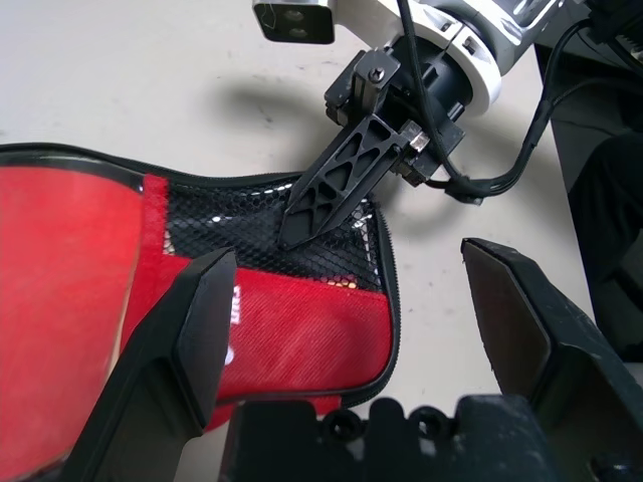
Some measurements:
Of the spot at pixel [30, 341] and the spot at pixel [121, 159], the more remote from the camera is the spot at pixel [121, 159].
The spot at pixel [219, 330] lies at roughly 108 mm from the camera.
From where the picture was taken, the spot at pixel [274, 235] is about 217 mm away.
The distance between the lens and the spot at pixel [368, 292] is 212 mm.
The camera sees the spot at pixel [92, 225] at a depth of 201 mm.
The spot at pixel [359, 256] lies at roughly 222 mm from the camera.
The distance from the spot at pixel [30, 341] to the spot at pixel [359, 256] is 159 mm.
